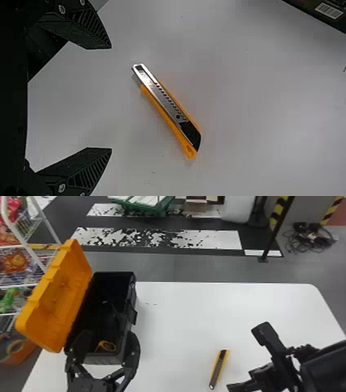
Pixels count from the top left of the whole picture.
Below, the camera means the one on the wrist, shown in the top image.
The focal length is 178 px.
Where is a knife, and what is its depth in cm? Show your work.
Location: (169, 109)
Edges: (138, 63), (197, 149)
Size in pixels = sqrt((197 - 138)**2 + (149 - 63)**2) = 104 px
Real size ~ 15.0 cm
Depth = focal length * real size / size in pixels = 178 * 15.0 / 104 = 25.7 cm
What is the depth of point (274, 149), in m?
0.27
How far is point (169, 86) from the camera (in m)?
0.27
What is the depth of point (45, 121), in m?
0.23
